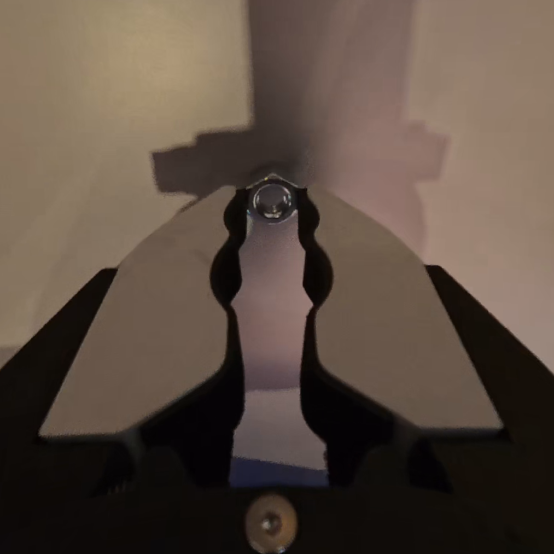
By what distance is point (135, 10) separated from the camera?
11.5 cm

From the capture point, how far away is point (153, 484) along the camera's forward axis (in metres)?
0.062

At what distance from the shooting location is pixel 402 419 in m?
0.069

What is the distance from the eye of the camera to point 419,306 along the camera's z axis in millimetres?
88

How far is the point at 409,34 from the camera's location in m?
0.125

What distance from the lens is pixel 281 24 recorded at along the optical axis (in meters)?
0.121

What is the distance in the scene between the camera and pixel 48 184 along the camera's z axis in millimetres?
143

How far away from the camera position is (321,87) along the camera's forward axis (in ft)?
0.435

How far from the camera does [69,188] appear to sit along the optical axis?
145 millimetres
